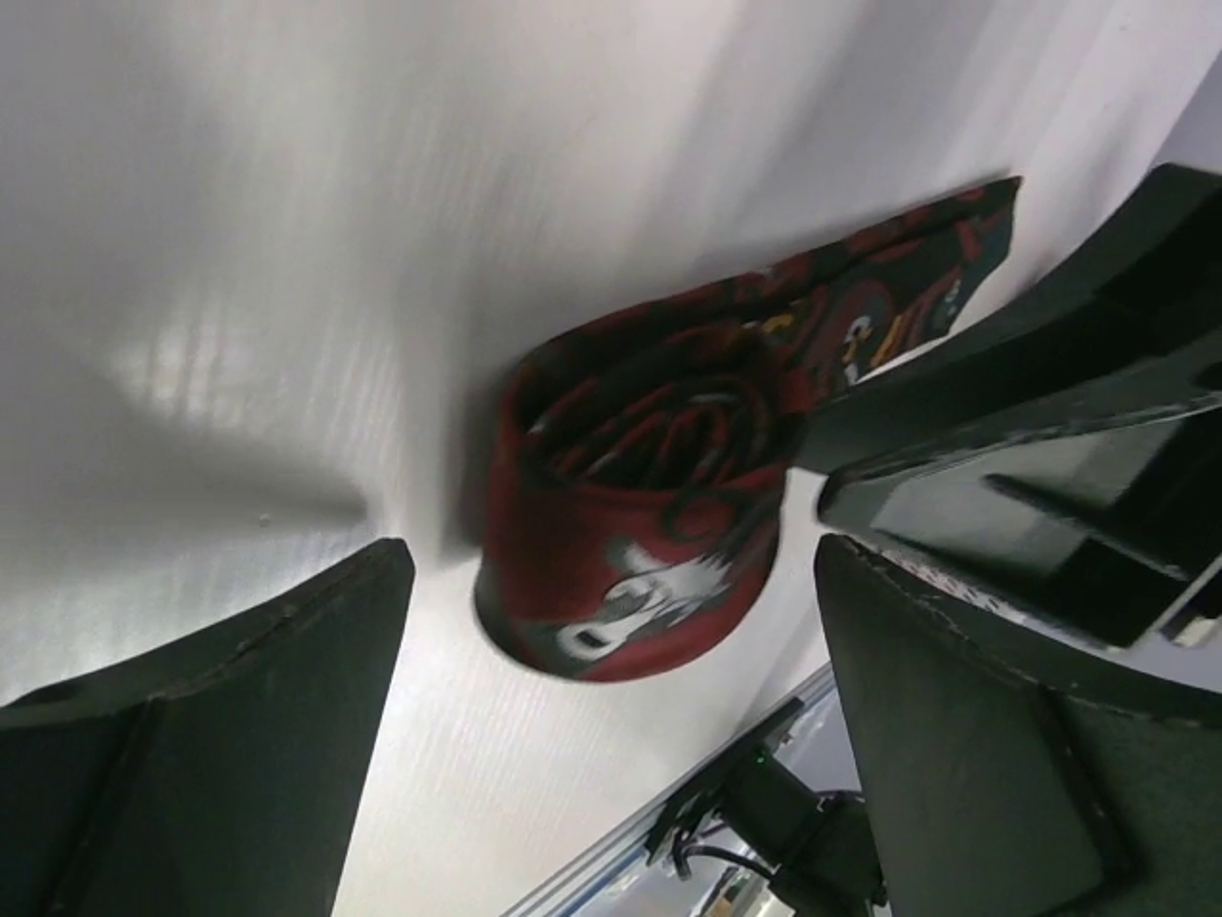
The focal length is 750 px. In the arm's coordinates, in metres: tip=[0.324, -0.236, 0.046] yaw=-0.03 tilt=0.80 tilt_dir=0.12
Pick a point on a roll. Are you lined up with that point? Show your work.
Roll: at (611, 575)
Where the gripper would land if lowered vertically: (604, 543)
Gap right in the picture ≈ -0.005 m
Gap up in the picture ≈ 0.001 m
Picture right, in the arm's axes = (cos(yaw), sin(yaw)) = (cos(-0.03), sin(-0.03)) = (1.000, -0.030)
Picture up, in the arm's axes = (-sin(yaw), cos(yaw)) = (0.030, 1.000)
Move = gap right × picture right + gap up × picture up = -0.005 × (1.000, -0.030) + 0.001 × (0.030, 1.000) = (-0.005, 0.001) m
Target = tip + move = (0.324, -0.236) + (-0.005, 0.001) = (0.319, -0.235) m
Length of the move = √((-0.005)² + 0.001²) = 0.005 m
Lined up (within 0.02 m)? 0.005 < 0.02, so yes
